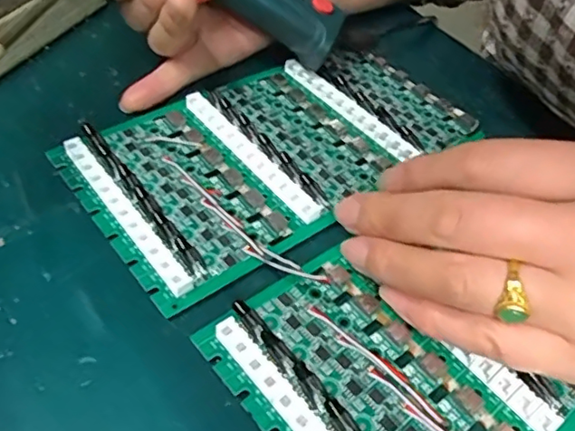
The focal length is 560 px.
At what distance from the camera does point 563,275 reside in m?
0.16

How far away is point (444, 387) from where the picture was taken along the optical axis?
195mm

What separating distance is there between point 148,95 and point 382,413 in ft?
0.62

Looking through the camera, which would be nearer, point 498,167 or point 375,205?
point 498,167

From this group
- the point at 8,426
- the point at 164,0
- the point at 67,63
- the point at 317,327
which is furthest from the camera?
the point at 67,63

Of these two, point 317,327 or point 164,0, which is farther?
point 164,0

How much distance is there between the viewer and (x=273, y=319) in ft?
0.68

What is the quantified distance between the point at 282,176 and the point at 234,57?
9.6 cm

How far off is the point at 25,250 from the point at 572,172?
0.655ft

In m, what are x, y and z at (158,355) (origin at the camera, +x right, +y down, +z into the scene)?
(-0.045, 0.049, 0.196)

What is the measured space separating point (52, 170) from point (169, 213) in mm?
60

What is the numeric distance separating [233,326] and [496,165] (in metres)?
0.10

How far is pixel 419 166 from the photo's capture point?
213 millimetres

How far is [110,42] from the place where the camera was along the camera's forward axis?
0.33 meters

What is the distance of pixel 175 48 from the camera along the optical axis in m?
0.28

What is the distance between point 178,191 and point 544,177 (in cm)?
14.5

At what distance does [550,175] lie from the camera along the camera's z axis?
176mm

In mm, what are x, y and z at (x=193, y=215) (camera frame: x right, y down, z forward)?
(-40, 0, 237)

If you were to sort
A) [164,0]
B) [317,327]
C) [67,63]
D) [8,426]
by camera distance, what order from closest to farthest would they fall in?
1. [8,426]
2. [317,327]
3. [164,0]
4. [67,63]

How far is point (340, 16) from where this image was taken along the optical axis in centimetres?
29.8

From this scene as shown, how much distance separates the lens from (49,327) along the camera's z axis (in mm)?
201

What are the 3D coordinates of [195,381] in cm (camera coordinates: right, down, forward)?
(-3.1, 5.7, 19.2)

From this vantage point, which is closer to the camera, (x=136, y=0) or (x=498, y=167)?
(x=498, y=167)
